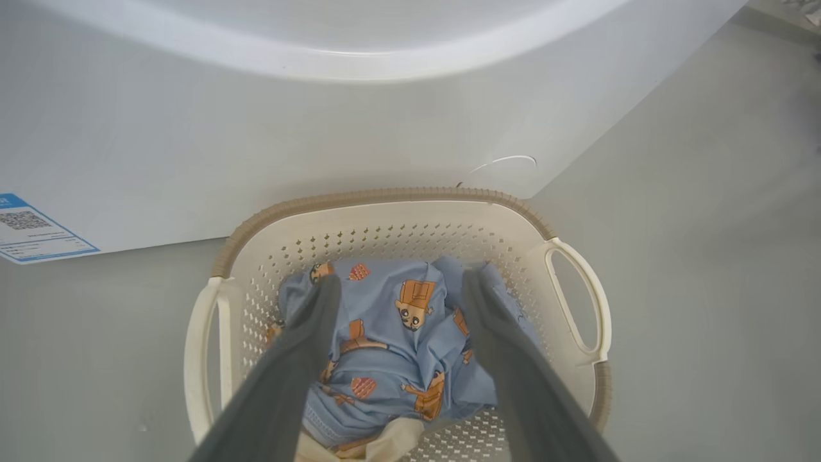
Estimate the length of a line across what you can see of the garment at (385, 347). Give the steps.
Real size ≈ 13.0 cm
Edge pixels: (366, 258), (400, 416)
Size in pixels = √((400 − 366)² + (416 − 258)²) = 162 px
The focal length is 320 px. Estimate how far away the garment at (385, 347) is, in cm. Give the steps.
Distance = focal length × real size ÷ size in pixels = 320 × 13.0 ÷ 162 = 25.7 cm
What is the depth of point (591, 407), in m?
0.236
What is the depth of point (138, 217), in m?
0.250
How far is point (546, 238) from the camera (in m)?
0.285
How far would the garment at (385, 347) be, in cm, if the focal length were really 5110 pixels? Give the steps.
Distance = focal length × real size ÷ size in pixels = 5110 × 13.0 ÷ 162 = 410.1 cm
